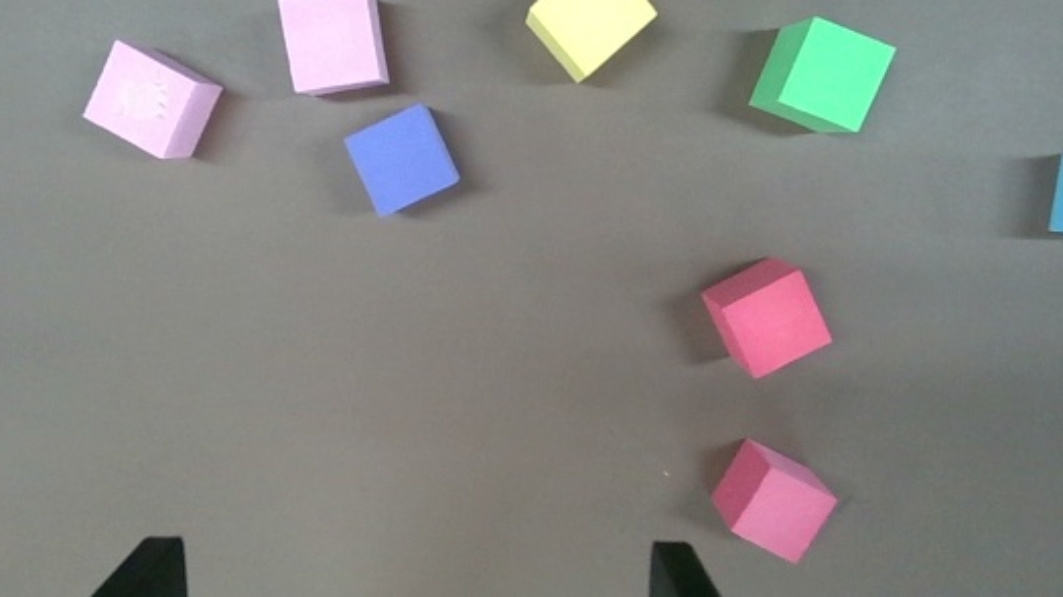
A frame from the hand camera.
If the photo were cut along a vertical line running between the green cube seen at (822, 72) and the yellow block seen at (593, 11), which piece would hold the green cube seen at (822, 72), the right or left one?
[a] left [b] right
b
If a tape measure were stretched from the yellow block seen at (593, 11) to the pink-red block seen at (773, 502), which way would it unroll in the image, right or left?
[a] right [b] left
a
